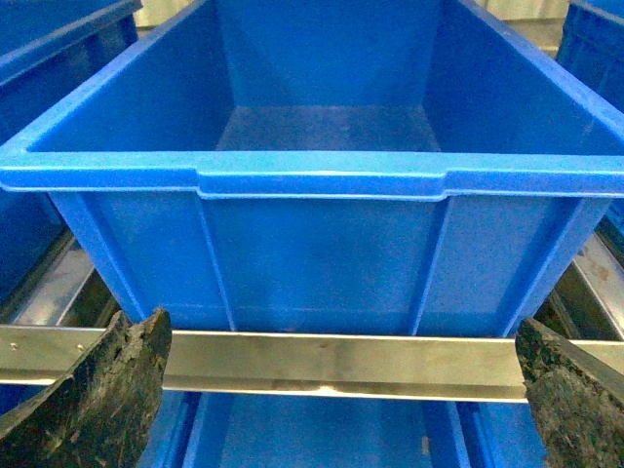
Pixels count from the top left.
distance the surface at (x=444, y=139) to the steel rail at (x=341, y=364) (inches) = 13.6
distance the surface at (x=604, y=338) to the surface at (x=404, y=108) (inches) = 17.1
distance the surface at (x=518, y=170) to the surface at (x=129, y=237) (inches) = 8.5
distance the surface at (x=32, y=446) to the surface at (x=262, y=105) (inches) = 24.6
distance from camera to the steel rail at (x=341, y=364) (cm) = 27.5
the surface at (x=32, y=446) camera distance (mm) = 61
